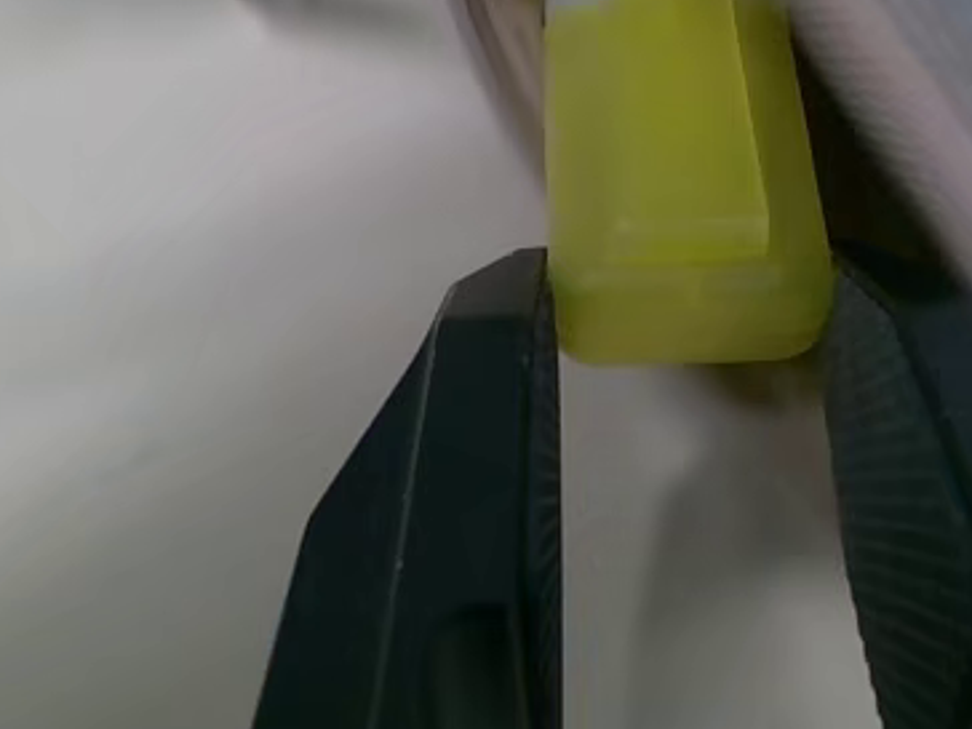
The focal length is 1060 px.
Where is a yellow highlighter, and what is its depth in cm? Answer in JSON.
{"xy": [690, 247], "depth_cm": 8.7}
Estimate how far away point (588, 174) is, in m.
0.093
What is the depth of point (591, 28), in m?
0.100
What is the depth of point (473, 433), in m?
0.069
